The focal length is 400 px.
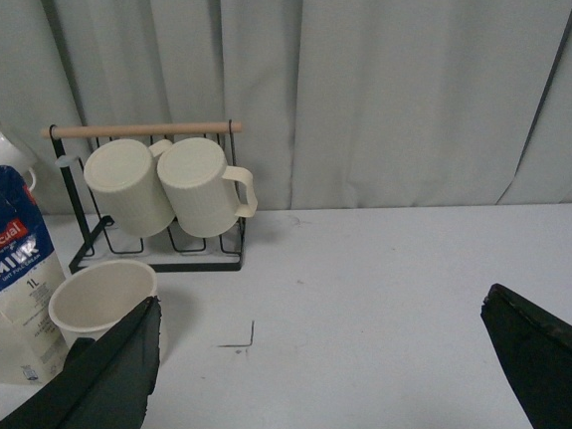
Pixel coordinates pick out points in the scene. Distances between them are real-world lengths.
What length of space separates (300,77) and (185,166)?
0.639ft

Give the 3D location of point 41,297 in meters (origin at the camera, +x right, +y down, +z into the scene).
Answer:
(-0.224, 0.076, 0.353)

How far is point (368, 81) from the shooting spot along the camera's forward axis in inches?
20.30

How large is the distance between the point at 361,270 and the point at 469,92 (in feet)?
0.916

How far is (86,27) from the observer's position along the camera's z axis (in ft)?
1.560

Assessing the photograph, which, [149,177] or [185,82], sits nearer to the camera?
[149,177]

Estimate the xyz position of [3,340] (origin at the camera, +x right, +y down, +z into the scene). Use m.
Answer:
(-0.249, 0.111, 0.339)

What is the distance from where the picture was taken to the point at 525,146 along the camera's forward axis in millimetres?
597

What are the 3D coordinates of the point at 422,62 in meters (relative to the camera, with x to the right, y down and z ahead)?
(0.174, -0.195, 0.507)

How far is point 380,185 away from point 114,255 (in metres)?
0.405

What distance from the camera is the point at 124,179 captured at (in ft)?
1.341

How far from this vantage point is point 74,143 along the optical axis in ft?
1.690

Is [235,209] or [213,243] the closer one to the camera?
[235,209]

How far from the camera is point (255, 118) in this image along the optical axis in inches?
21.38

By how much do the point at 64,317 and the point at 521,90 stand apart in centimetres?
60.8

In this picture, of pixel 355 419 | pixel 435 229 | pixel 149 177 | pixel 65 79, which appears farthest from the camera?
pixel 435 229

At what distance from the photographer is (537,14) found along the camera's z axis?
1.575 feet

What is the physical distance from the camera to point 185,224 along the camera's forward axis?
0.460m

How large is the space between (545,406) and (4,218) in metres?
0.367

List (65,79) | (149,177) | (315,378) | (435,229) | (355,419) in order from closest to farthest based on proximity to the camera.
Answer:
(355,419)
(315,378)
(149,177)
(65,79)
(435,229)

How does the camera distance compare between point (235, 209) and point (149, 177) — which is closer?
point (149, 177)

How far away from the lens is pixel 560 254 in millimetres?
550

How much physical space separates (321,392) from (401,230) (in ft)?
0.996
